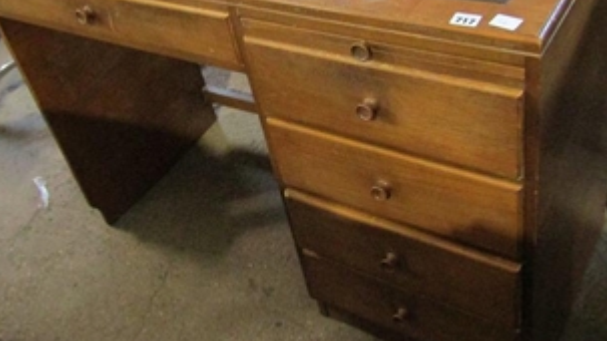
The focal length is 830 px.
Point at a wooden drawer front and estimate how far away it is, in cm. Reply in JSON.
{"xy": [391, 105], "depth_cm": 124.5}
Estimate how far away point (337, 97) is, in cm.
129.7
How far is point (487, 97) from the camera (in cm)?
114.2
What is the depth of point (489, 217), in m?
1.296
